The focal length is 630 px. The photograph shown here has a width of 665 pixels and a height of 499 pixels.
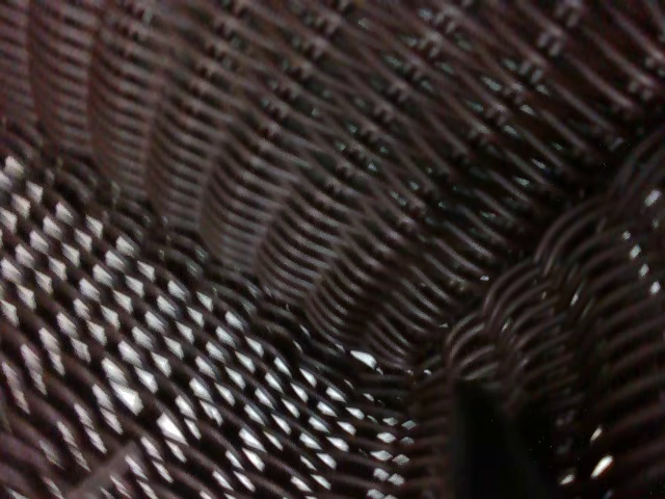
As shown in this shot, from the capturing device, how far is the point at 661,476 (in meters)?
0.099
